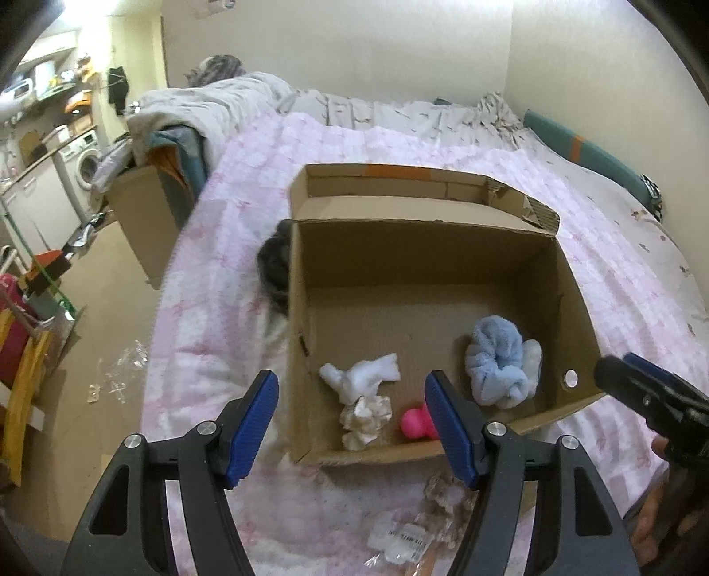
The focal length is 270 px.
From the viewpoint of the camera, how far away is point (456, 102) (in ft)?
4.180

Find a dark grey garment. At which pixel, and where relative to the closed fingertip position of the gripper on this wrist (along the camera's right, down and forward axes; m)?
[274,265], offset (-0.091, -0.077, 0.184)

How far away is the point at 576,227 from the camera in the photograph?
46.1 centimetres

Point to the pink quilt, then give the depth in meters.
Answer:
[221, 248], 0.341 meters

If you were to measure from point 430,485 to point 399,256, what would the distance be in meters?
0.218

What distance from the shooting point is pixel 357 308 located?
29.5 centimetres

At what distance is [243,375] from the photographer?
268 mm

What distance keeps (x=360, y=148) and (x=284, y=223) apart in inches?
20.10

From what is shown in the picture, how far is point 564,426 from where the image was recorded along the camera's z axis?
0.210 m

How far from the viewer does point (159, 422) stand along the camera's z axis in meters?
0.229

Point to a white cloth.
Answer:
[361, 374]

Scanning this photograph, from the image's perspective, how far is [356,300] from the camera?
0.299 meters

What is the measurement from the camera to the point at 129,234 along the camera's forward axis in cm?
66.6

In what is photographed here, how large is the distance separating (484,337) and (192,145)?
1.704 ft

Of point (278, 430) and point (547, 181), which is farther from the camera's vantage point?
point (547, 181)

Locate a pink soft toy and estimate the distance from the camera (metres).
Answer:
[414,422], 0.217 metres

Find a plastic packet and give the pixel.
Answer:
(399, 540)

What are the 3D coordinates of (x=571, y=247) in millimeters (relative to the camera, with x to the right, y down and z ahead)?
(451, -111, 417)

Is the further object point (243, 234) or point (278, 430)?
point (243, 234)

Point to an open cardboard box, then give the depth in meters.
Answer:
(571, 284), 0.218 meters

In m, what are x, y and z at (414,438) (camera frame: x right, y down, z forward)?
(0.058, 0.124, 0.221)

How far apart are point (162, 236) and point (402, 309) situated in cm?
77.6

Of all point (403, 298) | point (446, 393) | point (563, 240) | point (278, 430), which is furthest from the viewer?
point (563, 240)
